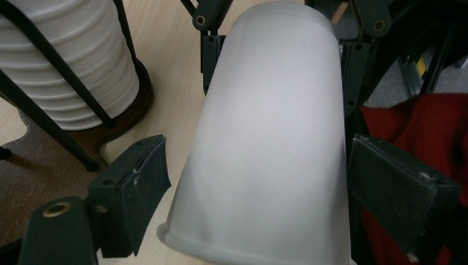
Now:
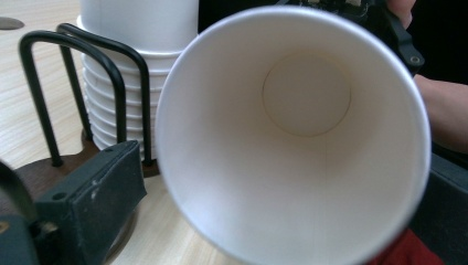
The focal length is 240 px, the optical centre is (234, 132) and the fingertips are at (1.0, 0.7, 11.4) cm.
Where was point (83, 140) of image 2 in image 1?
[23, 119]
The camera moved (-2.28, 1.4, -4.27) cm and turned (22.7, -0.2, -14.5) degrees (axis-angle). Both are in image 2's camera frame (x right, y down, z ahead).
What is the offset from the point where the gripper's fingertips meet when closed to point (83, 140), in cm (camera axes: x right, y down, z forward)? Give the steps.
Same point in image 1: (23, 119)
Lens distortion: small
Corrected for the turn = (23, 119) rotated by (-22.7, 0.2, 14.5) degrees = (20, 161)
Shift in x = 20 - 83 = -63 px
Pixels from centre = 20 - 234 = -214 px
Depth = (focal length * move right - pixels from centre * move ahead) / shift = (240 * (-2.28) - (-214) * (-4.27)) / (-63) = (-547.2 - 913.78) / (-63) = -1460.98 / (-63) = 23.2 cm
Right of the camera = (x - centre x) * depth / focal length = (83 - 234) * 23.2 / 240 = -14.6 cm
Down from the camera = (y - centre y) * depth / focal length = (140 - 132) * 23.2 / 240 = 0.8 cm
Offset = (right, down, depth) - fingertips = (-14.6, 0.8, 23.2) - (1.0, 0.7, 11.4) = (-15.6, 0.1, 11.8) cm
If I closed now, would that point be between the fingertips? no
